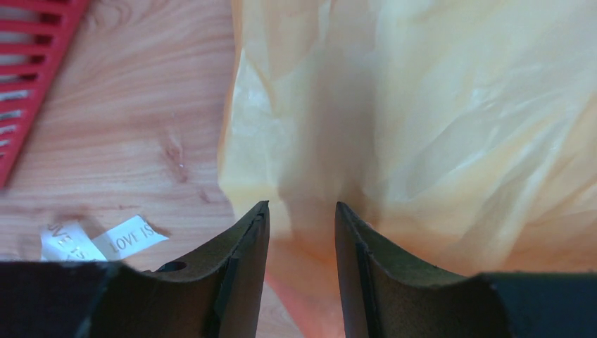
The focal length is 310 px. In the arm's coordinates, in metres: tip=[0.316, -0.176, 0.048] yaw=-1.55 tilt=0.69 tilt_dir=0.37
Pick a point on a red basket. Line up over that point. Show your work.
Red basket: at (38, 21)
Going straight down, the gripper lands at: (312, 194)
Offset right in the picture ≈ -0.149 m
Offset up in the picture ≈ 0.090 m
Picture right, in the arm's axes = (cos(yaw), sin(yaw)) = (cos(-1.55), sin(-1.55)) = (0.021, -1.000)
Picture up, in the arm's axes = (-sin(yaw), cos(yaw)) = (1.000, 0.021)
Move = offset right * picture right + offset up * picture up = -0.149 * (0.021, -1.000) + 0.090 * (1.000, 0.021) = (0.087, 0.151) m
Target = tip + move = (0.316, -0.176) + (0.087, 0.151) = (0.403, -0.025) m
Length of the move = sqrt(0.087^2 + 0.151^2) = 0.174 m
Already lined up (within 0.02 m)? 0.174 >= 0.02, so no
